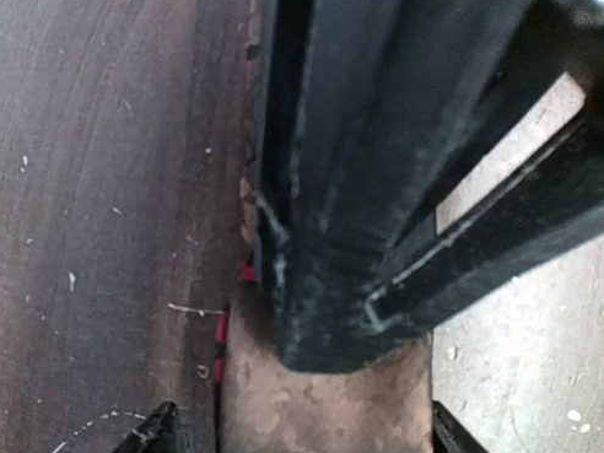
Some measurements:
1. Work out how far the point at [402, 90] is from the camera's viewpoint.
2.7cm.
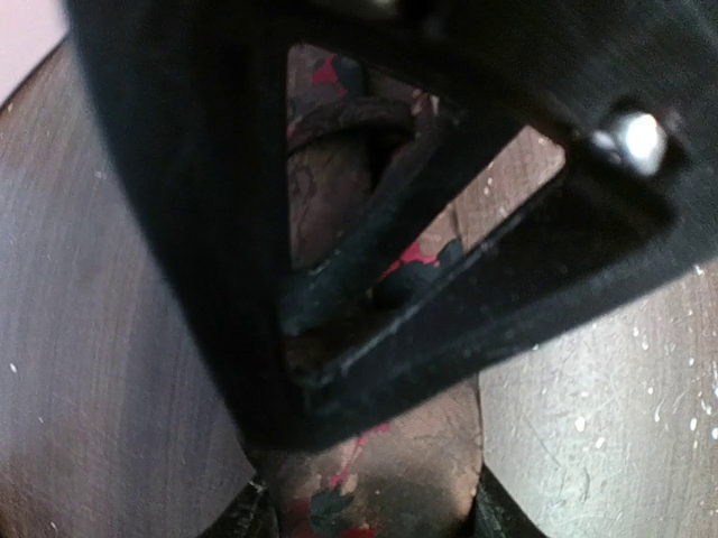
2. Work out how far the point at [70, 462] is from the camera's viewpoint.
11.3cm.
